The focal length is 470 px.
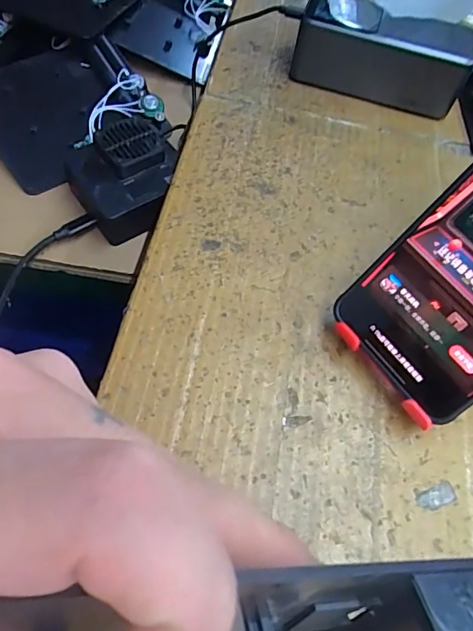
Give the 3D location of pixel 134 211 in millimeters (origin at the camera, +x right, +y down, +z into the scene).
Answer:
(-71, -72, 322)

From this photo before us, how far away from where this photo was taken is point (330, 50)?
1.135 ft

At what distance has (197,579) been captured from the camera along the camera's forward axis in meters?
0.06

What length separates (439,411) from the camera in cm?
21.5

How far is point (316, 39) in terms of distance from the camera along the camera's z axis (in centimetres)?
34.4

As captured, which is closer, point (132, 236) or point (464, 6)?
point (132, 236)

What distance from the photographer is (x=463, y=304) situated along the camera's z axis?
0.689 feet

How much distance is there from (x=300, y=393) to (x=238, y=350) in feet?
0.13

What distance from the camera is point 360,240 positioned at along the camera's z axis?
0.967 ft

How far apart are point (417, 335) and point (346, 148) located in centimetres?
17.5

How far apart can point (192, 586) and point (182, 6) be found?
0.54 meters

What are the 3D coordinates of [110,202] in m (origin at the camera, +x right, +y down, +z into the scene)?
(-0.089, -0.079, 0.325)

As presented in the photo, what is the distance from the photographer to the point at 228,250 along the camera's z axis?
0.911 feet

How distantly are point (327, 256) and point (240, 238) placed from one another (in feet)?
0.18

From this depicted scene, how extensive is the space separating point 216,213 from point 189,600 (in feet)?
0.82

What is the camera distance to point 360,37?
329mm

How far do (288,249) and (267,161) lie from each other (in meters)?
0.08

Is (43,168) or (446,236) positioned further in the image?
(43,168)

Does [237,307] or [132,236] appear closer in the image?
[237,307]

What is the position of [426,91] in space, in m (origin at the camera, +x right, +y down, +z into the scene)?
(0.145, -0.172, 0.354)

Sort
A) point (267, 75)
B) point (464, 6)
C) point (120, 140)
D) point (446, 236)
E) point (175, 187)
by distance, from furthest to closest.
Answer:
point (464, 6) → point (267, 75) → point (120, 140) → point (175, 187) → point (446, 236)

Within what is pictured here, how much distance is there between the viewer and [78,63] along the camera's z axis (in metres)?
0.40

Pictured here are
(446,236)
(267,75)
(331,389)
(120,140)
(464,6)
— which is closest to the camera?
(446,236)
